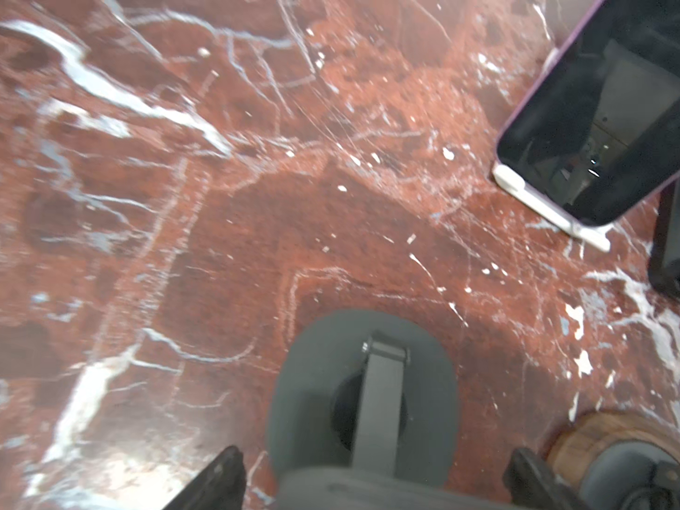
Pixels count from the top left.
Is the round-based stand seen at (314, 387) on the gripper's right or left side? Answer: left
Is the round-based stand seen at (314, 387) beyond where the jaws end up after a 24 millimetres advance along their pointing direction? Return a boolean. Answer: true
